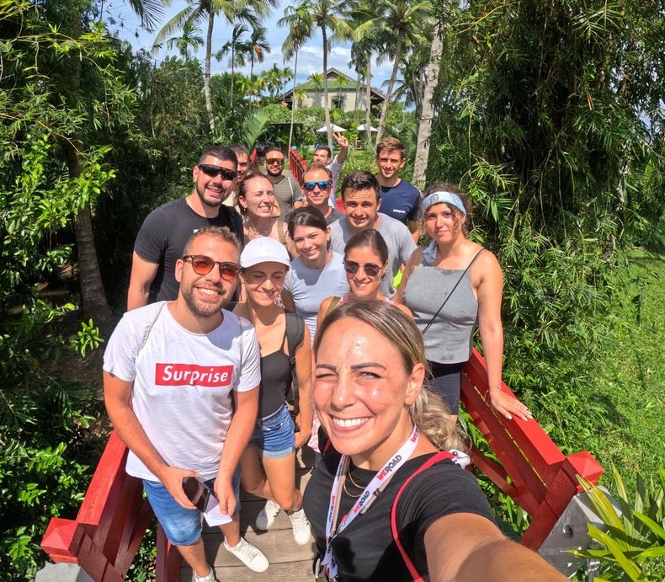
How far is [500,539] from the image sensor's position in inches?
42.6

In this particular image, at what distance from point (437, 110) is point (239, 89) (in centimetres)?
2962

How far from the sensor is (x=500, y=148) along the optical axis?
3.79m

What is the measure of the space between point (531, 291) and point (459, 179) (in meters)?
1.10

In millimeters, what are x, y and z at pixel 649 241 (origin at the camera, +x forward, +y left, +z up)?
(4210, -2759, 434)

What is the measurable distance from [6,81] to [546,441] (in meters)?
5.13

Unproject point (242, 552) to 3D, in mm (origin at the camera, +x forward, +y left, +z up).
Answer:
(2790, 519, -1511)

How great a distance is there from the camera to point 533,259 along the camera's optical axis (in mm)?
3709

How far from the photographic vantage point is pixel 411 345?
58.0 inches

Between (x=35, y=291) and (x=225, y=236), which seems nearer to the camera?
(x=225, y=236)

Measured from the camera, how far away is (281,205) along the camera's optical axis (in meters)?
5.84

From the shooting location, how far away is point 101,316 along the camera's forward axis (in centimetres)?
715

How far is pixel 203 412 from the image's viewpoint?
209 cm

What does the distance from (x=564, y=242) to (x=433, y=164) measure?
1329 mm

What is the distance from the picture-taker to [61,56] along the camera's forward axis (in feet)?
15.1

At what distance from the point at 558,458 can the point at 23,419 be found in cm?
284

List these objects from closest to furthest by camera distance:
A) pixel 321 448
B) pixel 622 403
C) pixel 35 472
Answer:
pixel 321 448
pixel 35 472
pixel 622 403

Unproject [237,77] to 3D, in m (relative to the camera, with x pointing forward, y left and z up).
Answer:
(34.07, 6.68, 15.11)

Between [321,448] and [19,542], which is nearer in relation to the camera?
[321,448]

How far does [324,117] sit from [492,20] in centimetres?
4107

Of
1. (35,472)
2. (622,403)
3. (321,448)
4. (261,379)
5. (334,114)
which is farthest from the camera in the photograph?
(334,114)

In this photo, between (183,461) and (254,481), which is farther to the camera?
(254,481)

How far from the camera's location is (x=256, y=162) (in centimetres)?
682
